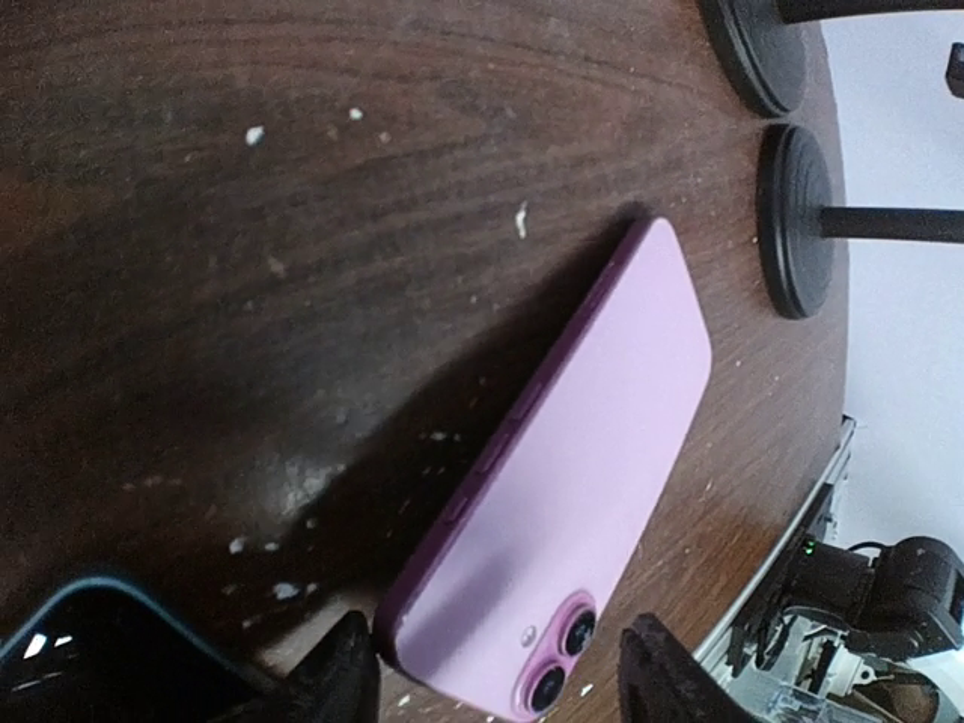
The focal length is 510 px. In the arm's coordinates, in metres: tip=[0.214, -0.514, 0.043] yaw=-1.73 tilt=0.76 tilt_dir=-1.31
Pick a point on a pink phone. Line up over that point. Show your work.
Pink phone: pixel (588, 469)
Where the gripper would land: (475, 622)
Error right in the picture: about 0.039 m
Error up in the picture: about 0.026 m
Picture right, in the arm's axes = (cos(yaw), sin(yaw)) = (cos(-1.73), sin(-1.73)) = (-0.159, -0.987)
Picture up, in the arm's axes = (-sin(yaw), cos(yaw)) = (0.987, -0.159)
Move = error right * picture right + error up * picture up = 0.039 * (-0.159, -0.987) + 0.026 * (0.987, -0.159) = (0.019, -0.043) m
Target = tip + move = (0.214, -0.514) + (0.019, -0.043) = (0.233, -0.557) m
Distance to move = sqrt(0.019^2 + (-0.043)^2) = 0.047 m
Lined up to begin with (within 0.02 m)? 0.047 >= 0.02, so no
